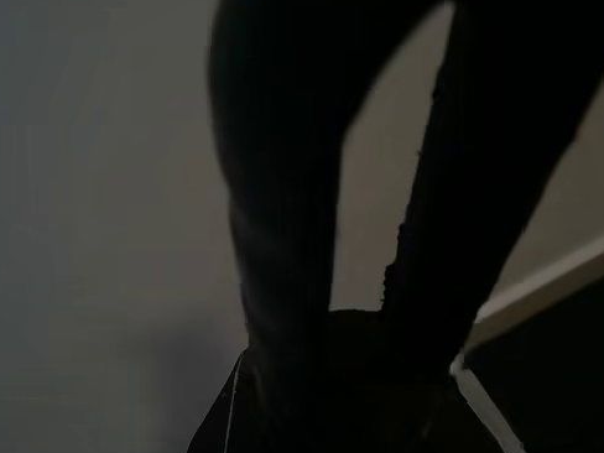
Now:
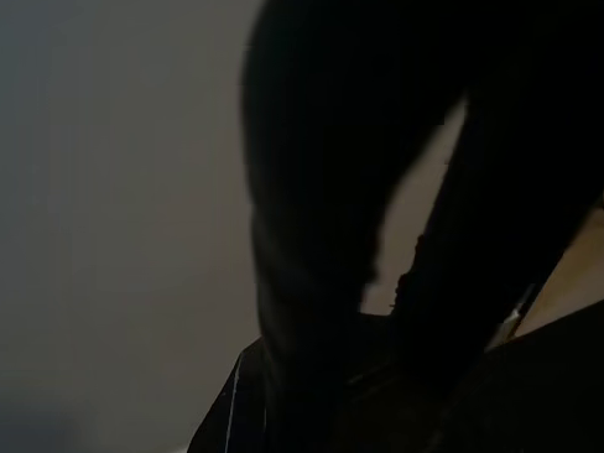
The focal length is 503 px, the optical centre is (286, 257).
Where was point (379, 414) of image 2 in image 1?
on the gripper
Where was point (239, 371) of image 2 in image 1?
on the gripper
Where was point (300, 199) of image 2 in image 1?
on the gripper
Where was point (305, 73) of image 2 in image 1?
on the gripper
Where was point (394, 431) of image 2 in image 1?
on the gripper
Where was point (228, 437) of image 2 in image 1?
on the gripper
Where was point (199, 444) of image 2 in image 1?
on the gripper
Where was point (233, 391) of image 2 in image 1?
on the gripper
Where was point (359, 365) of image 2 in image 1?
on the gripper
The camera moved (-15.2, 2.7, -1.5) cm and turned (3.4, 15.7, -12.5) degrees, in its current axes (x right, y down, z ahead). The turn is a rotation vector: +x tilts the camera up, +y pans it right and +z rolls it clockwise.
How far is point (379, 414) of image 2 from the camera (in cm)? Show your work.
Same point in image 1: it moves with the camera, so can't triangulate
Estimated depth: about 6.6 cm
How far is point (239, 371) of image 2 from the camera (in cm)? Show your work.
Same point in image 1: it moves with the camera, so can't triangulate
Estimated depth: about 8.3 cm
